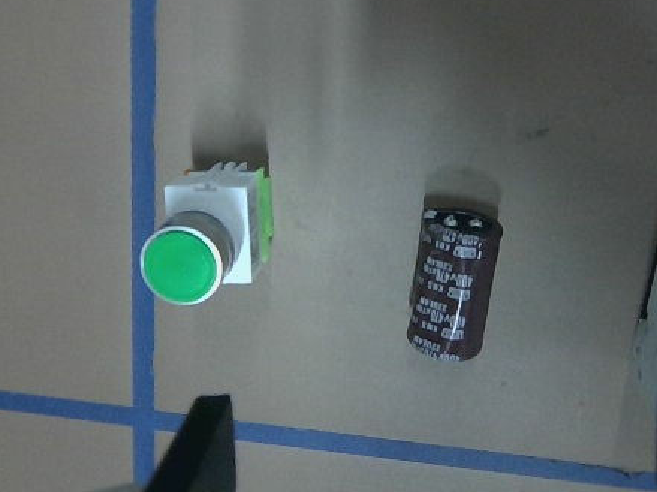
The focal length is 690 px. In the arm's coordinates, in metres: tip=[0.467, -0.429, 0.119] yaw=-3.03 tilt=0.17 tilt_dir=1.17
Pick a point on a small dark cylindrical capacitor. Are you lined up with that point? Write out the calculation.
Small dark cylindrical capacitor: at (460, 240)
Spot straight below the gripper: (441, 250)
Offset right in the image ≈ 0.007 m
Offset up in the image ≈ 0.004 m
Image right, in the arm's axes = (cos(yaw), sin(yaw)) = (cos(-3.03), sin(-3.03)) = (-0.994, -0.111)
Image up, in the arm's axes = (-sin(yaw), cos(yaw)) = (0.111, -0.994)
Move = offset right × image right + offset up × image up = 0.007 × (-0.994, -0.111) + 0.004 × (0.111, -0.994) = (-0.007, -0.005) m
New position = tip + move = (0.467, -0.429) + (-0.007, -0.005) = (0.460, -0.434) m
Length of the move = √((-0.007)² + (-0.005)²) = 0.009 m
Lined up (within 0.02 m)? 0.009 < 0.02, so yes
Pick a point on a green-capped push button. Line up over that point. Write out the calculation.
Green-capped push button: at (180, 265)
Spot straight below the gripper: (441, 250)
Offset right in the image ≈ -0.085 m
Offset up in the image ≈ 0.006 m, after correcting for the viewing angle (in raw pixels, the point is below the landing spot)
Image right, in the arm's axes = (cos(yaw), sin(yaw)) = (cos(-3.03), sin(-3.03)) = (-0.994, -0.111)
Image up, in the arm's axes = (-sin(yaw), cos(yaw)) = (0.111, -0.994)
Move = offset right × image right + offset up × image up = -0.085 × (-0.994, -0.111) + 0.006 × (0.111, -0.994) = (0.085, 0.003) m
New position = tip + move = (0.467, -0.429) + (0.085, 0.003) = (0.552, -0.426) m
Length of the move = √(0.085² + 0.003²) = 0.085 m
Lined up before the move (within 0.02 m)? 0.085 ≥ 0.02, so no
